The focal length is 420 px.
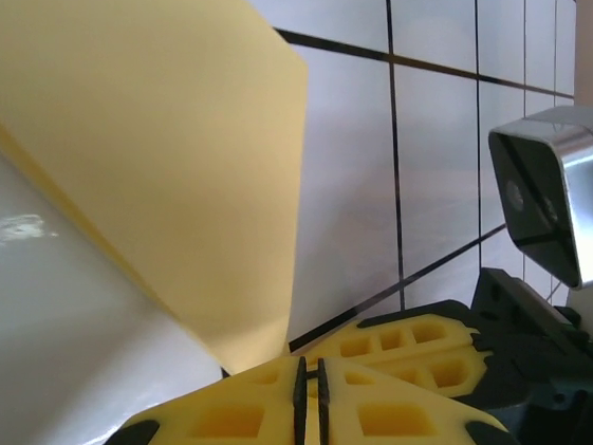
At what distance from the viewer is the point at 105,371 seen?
3.77 inches

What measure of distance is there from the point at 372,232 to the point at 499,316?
5.7 cm

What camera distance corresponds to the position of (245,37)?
120 millimetres

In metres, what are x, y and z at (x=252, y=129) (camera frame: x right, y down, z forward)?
(-0.013, -0.027, 0.123)

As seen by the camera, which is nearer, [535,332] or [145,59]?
[145,59]

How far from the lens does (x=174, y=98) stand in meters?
0.104

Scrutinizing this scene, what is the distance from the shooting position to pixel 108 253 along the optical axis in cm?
9.5

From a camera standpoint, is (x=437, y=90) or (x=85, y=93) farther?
(x=437, y=90)

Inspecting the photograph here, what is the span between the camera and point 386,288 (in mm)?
183

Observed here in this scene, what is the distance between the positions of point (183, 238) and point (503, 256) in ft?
0.869

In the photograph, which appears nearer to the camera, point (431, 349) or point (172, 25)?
point (172, 25)

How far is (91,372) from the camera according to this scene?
9.3cm

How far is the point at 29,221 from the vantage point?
83 millimetres

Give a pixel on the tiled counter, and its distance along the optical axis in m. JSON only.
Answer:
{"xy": [436, 158], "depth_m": 0.212}

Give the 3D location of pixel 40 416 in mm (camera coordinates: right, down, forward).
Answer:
(-53, 40, 87)

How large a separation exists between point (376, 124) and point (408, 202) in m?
0.042

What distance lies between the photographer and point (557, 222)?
0.108 meters

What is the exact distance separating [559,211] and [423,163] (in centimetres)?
10.1
